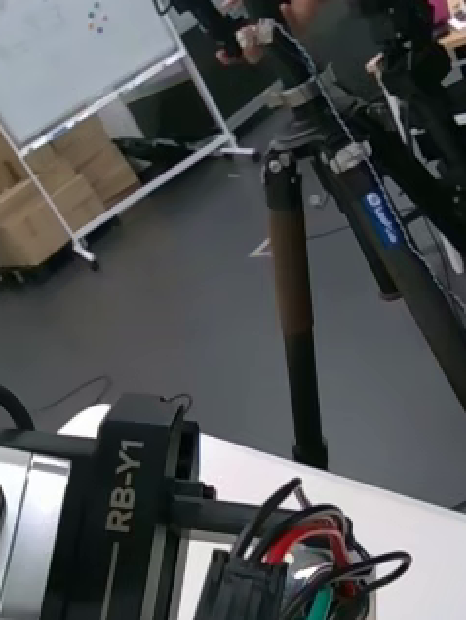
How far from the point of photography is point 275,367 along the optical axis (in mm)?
2659

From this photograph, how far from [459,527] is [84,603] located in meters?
0.514

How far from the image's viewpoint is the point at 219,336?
10.168 feet

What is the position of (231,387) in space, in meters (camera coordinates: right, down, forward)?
(-0.006, 0.275, 2.694)

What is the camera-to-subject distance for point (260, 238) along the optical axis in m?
3.810

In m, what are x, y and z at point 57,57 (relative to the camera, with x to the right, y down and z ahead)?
(-1.039, -1.490, 4.681)

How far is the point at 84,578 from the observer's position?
22.1 centimetres

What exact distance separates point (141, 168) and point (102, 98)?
63.9 centimetres

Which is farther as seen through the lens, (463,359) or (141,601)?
(463,359)

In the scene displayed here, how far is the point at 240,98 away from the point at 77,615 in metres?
5.316

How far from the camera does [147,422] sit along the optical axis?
243 millimetres

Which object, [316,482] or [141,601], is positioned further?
[316,482]

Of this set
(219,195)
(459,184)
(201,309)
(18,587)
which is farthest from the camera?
(219,195)

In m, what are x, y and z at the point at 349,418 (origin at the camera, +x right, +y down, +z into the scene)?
(0.353, 0.328, 2.290)

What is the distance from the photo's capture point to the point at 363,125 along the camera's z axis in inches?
32.52

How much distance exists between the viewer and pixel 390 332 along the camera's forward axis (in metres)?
2.595

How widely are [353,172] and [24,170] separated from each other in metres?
4.406

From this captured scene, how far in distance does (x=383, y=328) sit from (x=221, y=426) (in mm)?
650

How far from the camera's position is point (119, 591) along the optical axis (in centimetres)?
22.0

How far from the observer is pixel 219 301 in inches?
133.60

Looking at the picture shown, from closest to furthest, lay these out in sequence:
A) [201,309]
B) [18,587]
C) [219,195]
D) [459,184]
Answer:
[18,587] → [459,184] → [201,309] → [219,195]

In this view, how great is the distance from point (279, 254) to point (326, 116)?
0.625ft
